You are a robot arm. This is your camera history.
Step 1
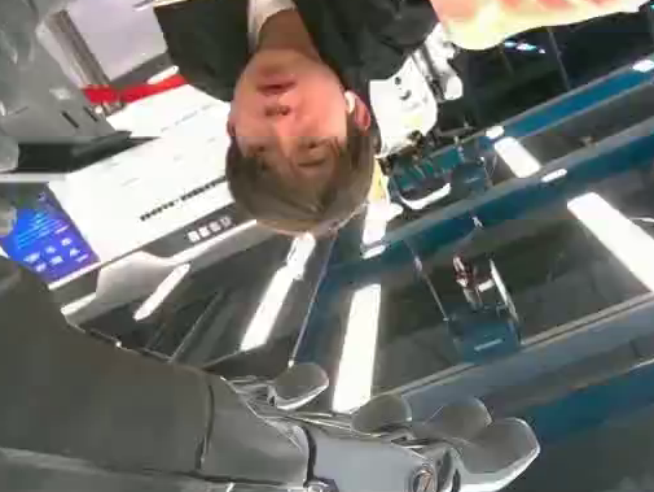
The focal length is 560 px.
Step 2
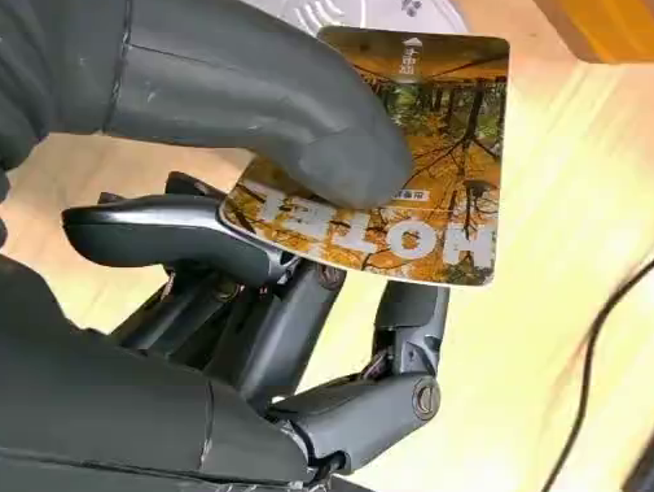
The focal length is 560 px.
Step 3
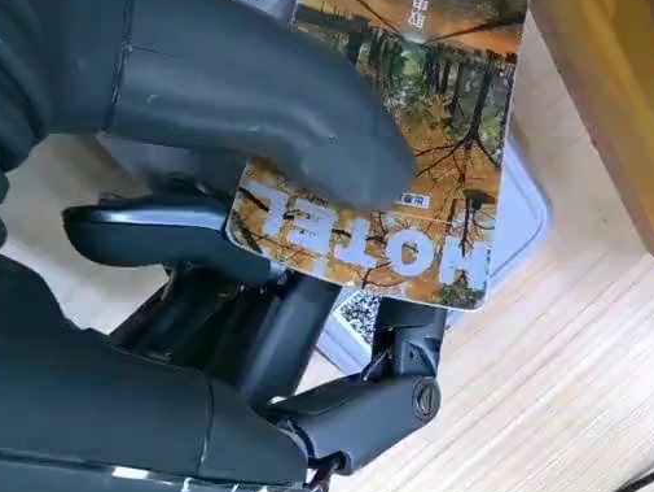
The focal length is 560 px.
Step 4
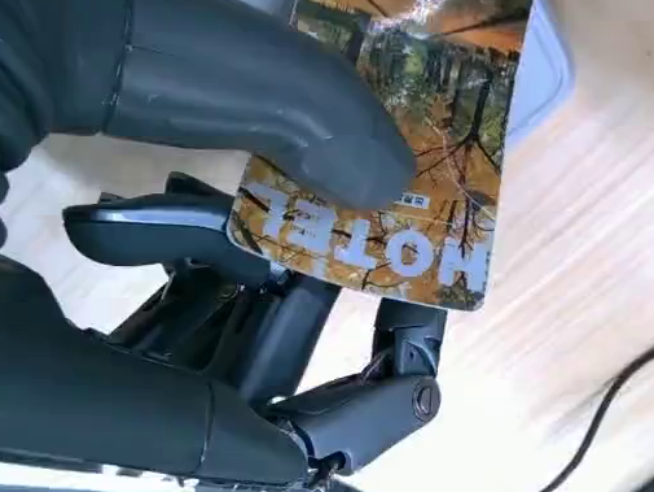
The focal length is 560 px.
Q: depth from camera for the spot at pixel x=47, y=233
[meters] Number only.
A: 0.21
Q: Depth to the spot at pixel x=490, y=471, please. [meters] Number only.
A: 0.31
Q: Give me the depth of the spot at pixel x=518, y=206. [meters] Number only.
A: 0.22
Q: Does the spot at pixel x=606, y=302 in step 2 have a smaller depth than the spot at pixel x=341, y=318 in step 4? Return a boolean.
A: False
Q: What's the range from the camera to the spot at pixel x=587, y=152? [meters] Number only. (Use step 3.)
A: 0.20
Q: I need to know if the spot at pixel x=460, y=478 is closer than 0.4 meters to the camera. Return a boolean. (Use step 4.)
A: True
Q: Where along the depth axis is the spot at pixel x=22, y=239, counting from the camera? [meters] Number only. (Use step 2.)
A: 0.21
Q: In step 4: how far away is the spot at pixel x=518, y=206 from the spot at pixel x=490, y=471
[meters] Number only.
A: 0.18
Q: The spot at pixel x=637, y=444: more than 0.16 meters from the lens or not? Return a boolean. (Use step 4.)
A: True
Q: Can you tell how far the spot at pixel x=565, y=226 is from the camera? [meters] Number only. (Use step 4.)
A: 0.23
